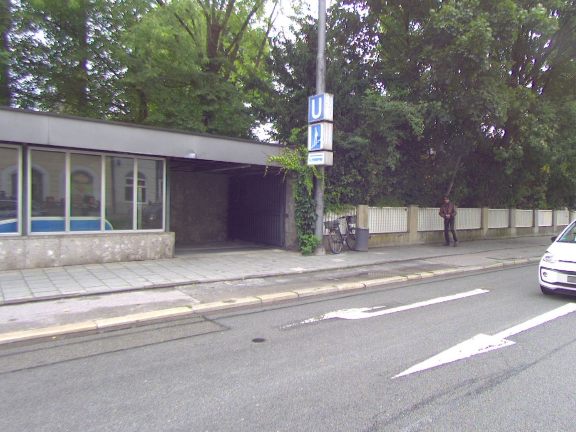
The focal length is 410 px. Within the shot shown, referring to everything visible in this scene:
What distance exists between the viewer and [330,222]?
12361 millimetres

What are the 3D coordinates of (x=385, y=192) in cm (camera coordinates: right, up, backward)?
(356, 80, -1483)

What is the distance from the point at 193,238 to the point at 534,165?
682 inches

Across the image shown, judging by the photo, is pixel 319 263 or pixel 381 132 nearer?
pixel 319 263

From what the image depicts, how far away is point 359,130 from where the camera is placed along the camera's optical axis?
12951 millimetres

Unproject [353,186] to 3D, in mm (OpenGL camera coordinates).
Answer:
(2143, 922, -13430)

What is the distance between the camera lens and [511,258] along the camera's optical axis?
12.5 m

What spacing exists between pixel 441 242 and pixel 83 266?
42.0 ft

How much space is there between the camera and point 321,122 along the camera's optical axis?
1126cm

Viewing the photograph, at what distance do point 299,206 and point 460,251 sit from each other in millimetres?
5890

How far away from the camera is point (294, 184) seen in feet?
39.7

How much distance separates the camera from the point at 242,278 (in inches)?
338

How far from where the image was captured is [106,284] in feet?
24.9

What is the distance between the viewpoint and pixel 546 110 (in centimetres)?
1381

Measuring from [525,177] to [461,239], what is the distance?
19.9 ft

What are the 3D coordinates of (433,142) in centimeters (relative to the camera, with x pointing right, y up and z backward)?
(622, 303, -1708)

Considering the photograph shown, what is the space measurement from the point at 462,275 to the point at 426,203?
674 centimetres

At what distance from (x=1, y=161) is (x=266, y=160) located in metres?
7.14

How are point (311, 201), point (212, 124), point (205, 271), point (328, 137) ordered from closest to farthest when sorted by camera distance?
point (205, 271) < point (328, 137) < point (311, 201) < point (212, 124)

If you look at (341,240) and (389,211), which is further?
(389,211)

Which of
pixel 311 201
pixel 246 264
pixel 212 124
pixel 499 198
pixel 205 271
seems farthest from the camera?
pixel 499 198

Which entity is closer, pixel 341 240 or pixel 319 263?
pixel 319 263

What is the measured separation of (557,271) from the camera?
7.00m
